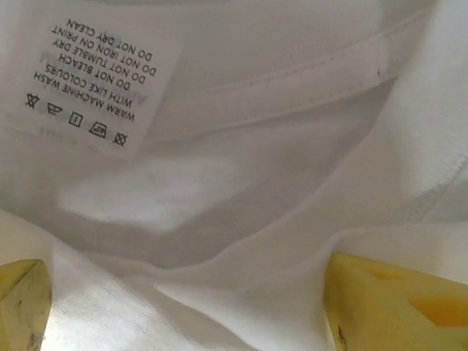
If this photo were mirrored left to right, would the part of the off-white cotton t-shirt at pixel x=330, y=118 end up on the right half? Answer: No
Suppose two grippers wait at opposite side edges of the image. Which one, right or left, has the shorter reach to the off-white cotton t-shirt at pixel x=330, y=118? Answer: Right
